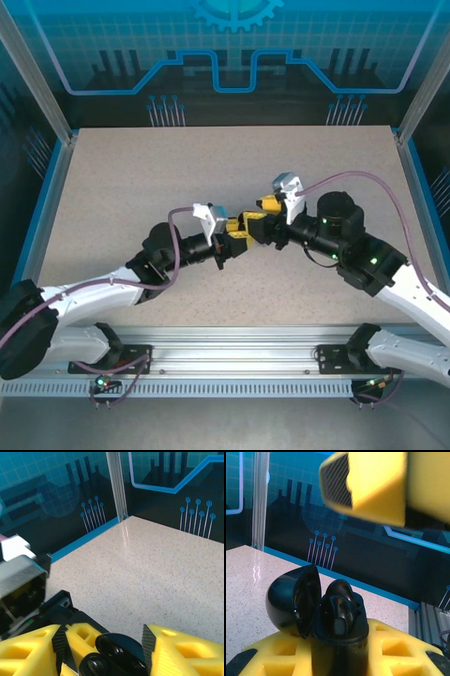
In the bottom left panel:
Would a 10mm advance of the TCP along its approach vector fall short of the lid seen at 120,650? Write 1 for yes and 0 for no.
1
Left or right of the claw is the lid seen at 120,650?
right
